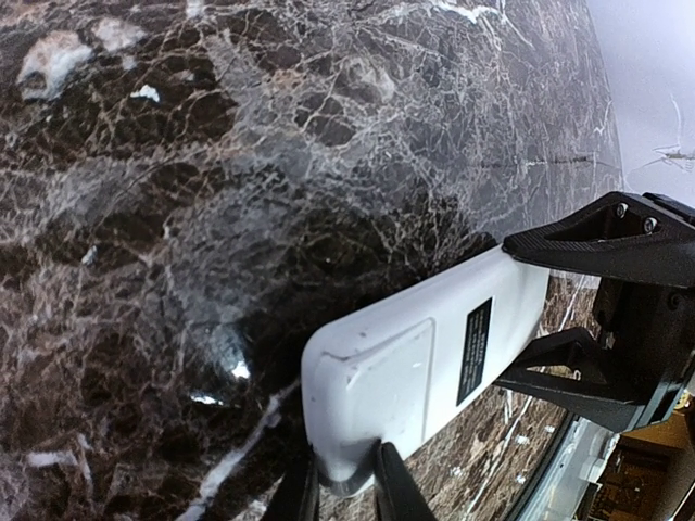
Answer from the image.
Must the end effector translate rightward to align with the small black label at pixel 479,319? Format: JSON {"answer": true}
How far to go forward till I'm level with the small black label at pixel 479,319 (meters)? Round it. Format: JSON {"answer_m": 0.03}
